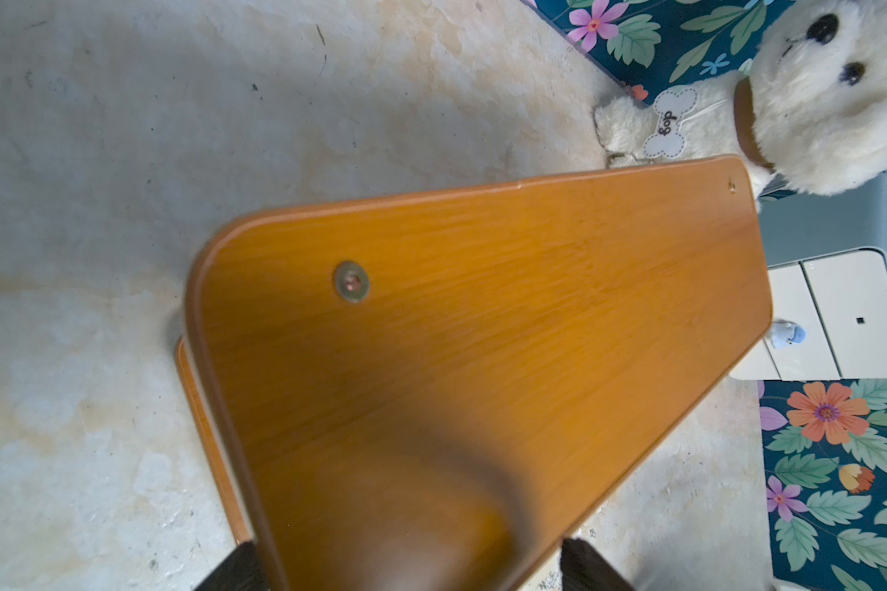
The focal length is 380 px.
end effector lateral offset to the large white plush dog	Right: 30.0 centimetres
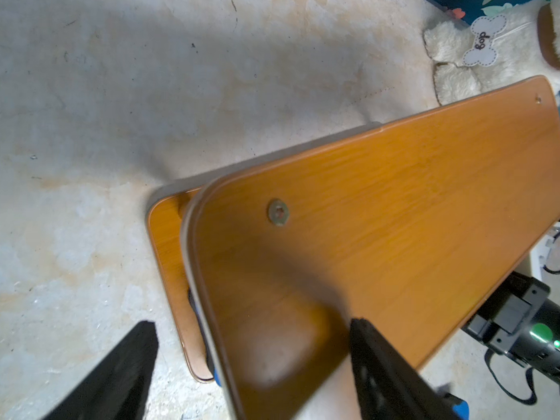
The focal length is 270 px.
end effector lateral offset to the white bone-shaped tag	Right: 28.7 centimetres
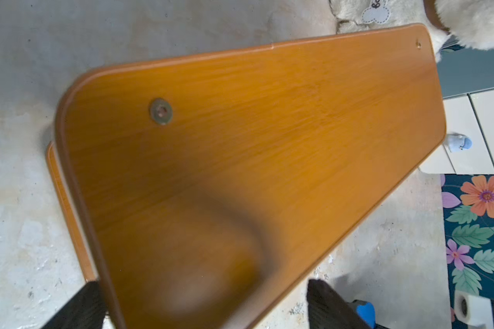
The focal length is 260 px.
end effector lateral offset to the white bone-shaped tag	Right: 23.6 centimetres
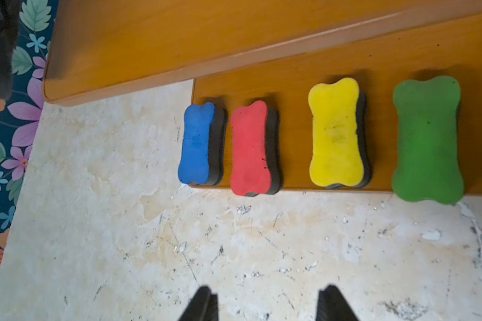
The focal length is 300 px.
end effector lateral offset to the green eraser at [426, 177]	Right: 9.6 centimetres
